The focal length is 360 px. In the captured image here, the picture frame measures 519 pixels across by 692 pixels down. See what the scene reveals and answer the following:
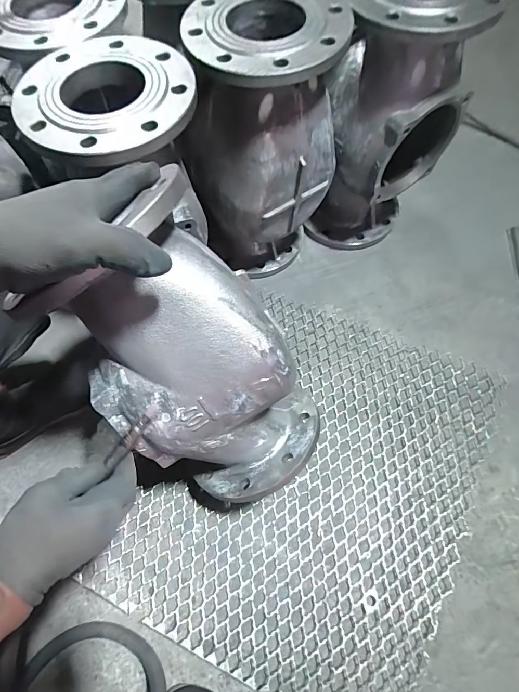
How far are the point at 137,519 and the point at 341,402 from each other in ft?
1.340

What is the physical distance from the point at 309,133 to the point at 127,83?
0.256 m

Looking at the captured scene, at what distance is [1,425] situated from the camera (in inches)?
20.00

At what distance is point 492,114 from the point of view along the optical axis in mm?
1053

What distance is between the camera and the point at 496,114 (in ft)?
3.483

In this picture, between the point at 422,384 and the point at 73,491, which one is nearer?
the point at 73,491

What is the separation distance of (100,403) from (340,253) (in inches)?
24.92

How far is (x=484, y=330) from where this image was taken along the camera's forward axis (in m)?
0.768

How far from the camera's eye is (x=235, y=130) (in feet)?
1.877

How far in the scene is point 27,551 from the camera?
0.258 m

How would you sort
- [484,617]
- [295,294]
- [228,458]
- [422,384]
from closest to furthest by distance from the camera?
[228,458]
[484,617]
[422,384]
[295,294]

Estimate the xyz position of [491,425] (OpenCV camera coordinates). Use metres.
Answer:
(0.384, 0.145, 0.667)

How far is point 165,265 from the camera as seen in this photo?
0.949 ft

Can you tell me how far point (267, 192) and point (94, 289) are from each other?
1.198ft

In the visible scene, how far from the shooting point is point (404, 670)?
484 mm

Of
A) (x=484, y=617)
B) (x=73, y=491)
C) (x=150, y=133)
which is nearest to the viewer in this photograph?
(x=73, y=491)

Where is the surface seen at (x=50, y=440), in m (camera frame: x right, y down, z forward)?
(-0.380, 0.174, 0.595)

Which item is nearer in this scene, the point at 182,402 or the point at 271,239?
the point at 182,402

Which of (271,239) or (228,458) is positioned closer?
(228,458)

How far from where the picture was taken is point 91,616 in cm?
47.5

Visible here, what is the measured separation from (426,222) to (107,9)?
70.2 cm

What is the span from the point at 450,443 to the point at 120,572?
0.577 m

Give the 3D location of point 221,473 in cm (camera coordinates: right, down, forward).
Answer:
(-5.9, 19.3, 51.5)
